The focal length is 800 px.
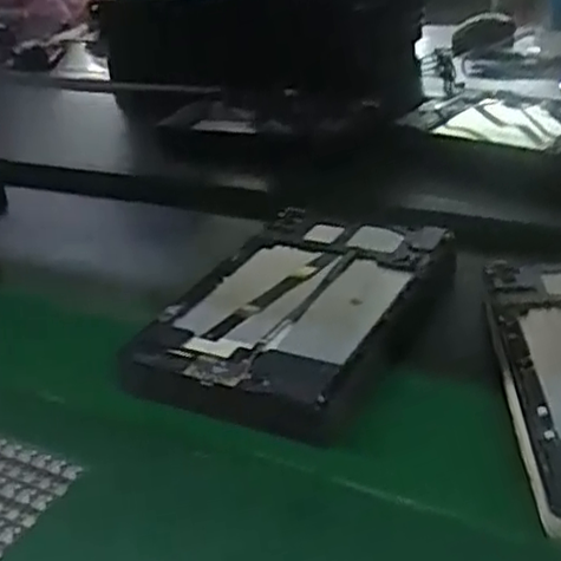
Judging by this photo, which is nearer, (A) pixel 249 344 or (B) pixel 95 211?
(A) pixel 249 344

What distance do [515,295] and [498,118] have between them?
0.352 m

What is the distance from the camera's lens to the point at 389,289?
0.551 meters

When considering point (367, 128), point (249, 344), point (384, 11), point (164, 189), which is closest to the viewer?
point (249, 344)

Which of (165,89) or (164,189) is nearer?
(164,189)

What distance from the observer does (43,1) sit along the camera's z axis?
1941mm

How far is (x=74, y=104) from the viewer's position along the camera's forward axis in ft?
4.181

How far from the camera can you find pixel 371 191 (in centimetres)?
89.2

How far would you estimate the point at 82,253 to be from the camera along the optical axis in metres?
0.844

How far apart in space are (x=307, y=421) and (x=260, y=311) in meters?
0.111

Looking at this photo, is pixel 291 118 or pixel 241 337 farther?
pixel 291 118

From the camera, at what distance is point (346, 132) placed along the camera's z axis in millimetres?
907

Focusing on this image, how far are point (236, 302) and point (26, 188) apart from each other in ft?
1.327

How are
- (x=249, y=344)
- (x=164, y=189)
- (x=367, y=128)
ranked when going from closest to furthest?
(x=249, y=344)
(x=164, y=189)
(x=367, y=128)

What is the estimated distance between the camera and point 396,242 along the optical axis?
61.2 cm

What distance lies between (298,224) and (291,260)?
2.26 inches

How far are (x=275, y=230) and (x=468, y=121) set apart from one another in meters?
0.296

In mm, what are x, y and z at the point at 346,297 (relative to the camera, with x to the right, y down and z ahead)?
(46, 11, 548)

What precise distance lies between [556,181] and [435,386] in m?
0.365

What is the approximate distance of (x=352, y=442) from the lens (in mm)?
447

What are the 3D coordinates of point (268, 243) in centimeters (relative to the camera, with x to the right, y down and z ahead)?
(-0.9, -2.9, 63.2)

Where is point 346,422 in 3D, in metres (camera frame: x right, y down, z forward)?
(0.038, 0.081, 0.449)

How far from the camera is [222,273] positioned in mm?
596
